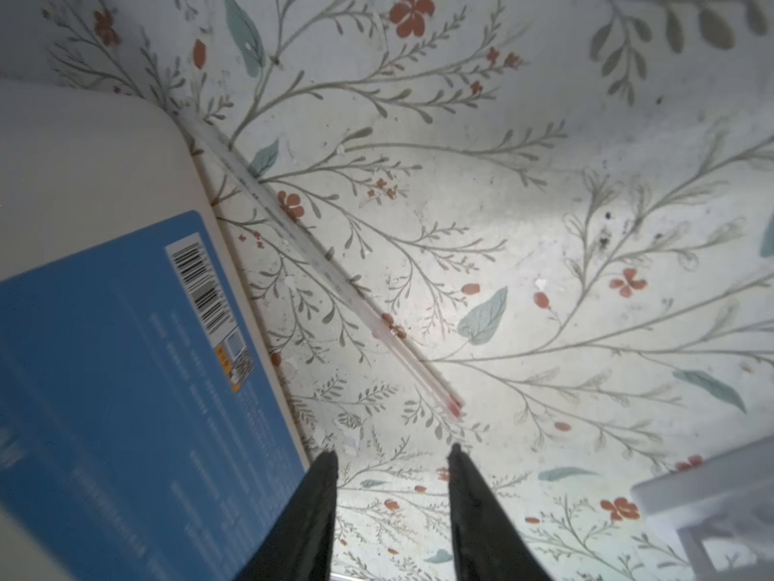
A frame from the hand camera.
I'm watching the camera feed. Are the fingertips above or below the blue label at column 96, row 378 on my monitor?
below
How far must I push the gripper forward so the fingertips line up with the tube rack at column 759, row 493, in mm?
roughly 26 mm
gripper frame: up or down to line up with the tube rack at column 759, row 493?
down
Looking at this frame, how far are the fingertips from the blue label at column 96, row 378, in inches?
roughly 3.8 in
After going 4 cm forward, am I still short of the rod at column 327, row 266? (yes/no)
yes
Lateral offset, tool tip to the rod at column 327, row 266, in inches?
left by 1.2 in
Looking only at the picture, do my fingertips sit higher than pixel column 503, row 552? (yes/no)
yes
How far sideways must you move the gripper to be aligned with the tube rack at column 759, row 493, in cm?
right by 16.3 cm
